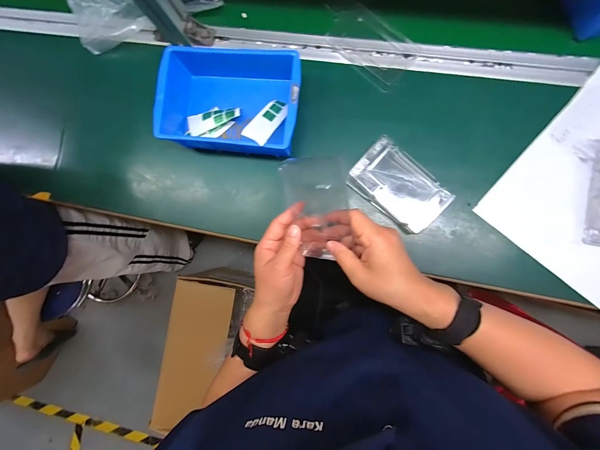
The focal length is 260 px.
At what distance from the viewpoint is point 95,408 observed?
1.217 meters

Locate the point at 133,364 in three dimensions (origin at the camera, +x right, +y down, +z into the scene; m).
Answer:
(-0.795, 0.669, 1.254)

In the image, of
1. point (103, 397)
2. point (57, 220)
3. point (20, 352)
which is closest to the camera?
point (57, 220)

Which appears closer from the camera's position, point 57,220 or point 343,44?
point 343,44

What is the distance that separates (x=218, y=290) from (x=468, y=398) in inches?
30.51

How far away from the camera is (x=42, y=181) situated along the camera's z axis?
1.584ft

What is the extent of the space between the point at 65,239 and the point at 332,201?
1.801ft

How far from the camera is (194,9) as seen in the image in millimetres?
408

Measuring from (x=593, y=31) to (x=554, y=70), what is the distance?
0.174 feet

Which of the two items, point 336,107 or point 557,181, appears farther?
point 557,181

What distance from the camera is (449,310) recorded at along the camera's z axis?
0.268 m

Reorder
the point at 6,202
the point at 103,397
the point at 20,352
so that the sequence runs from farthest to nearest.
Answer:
the point at 103,397
the point at 20,352
the point at 6,202

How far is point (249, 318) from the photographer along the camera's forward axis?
1.111 feet

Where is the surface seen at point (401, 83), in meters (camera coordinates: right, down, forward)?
(0.151, -0.210, 0.389)

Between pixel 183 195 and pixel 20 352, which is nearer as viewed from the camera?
pixel 183 195

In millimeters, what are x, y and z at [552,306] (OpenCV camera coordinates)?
(936, 303, 969)

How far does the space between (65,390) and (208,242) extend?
96.1 centimetres

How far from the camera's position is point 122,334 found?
1.228 metres

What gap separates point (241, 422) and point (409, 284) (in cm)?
20.7

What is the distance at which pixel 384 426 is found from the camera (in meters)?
0.207

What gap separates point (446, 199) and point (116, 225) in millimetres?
760

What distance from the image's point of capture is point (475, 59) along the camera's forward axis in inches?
15.23

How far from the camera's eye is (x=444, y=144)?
379 mm
